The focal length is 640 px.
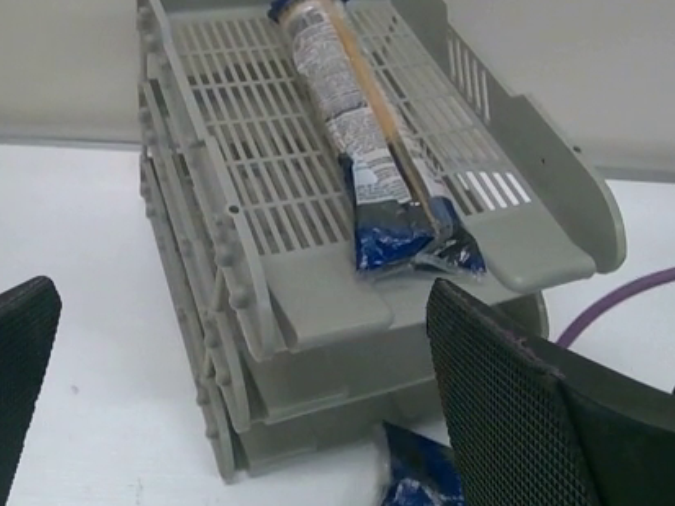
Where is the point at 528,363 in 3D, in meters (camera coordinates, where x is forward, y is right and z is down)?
(0.098, 0.027, 0.016)

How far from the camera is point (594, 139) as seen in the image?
2.673 ft

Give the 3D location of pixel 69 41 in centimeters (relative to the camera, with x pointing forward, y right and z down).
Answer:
(59.5, -26.3, -20.8)

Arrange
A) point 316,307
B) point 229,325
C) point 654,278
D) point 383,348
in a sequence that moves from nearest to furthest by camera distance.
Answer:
point 316,307 → point 229,325 → point 383,348 → point 654,278

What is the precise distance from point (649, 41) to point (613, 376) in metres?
0.71

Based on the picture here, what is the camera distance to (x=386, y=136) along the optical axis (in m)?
0.42

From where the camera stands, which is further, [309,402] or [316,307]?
[309,402]

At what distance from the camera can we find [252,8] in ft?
1.74

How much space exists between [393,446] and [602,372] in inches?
18.11

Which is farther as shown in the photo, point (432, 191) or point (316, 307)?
point (432, 191)

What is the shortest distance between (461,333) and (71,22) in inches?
22.89

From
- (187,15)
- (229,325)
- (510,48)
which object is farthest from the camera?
(510,48)

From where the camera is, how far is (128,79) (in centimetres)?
64.4

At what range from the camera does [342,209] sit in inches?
16.42

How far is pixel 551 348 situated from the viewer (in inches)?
4.17

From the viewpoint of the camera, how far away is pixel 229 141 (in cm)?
44.2

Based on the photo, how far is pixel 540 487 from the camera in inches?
3.59

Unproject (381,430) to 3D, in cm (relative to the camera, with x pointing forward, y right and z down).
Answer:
(55.9, 3.6, 15.0)

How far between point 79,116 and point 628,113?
63.4 cm

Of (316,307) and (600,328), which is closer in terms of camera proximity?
(316,307)

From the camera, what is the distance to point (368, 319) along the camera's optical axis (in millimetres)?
358

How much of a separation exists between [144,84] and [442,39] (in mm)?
252

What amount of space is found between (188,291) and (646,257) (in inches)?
20.81
